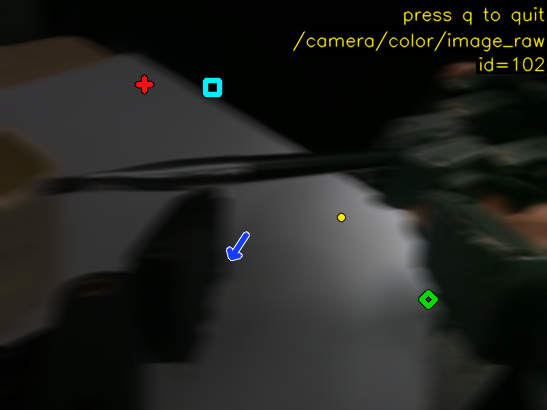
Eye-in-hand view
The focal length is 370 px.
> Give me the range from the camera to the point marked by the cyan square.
1.185 m.
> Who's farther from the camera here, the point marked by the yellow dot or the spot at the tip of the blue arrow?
The point marked by the yellow dot.
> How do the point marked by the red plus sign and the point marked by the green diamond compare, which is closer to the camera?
The point marked by the green diamond.
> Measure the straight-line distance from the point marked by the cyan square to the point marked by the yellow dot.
0.884 m.
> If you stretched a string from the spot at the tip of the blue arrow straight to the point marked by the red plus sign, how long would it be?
0.283 m.
